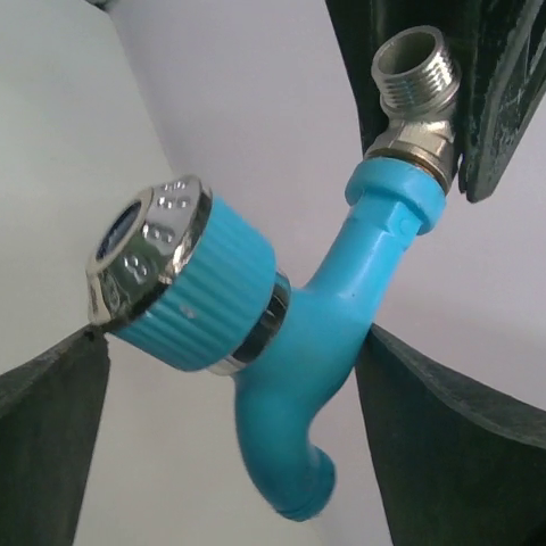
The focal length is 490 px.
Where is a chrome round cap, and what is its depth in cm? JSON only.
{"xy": [141, 256], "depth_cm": 10.2}
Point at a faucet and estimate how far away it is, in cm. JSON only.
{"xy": [195, 296], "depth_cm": 9.8}
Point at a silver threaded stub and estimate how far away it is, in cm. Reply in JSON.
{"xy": [412, 68], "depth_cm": 13.5}
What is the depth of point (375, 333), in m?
0.130
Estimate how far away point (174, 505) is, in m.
0.517
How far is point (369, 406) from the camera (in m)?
0.130
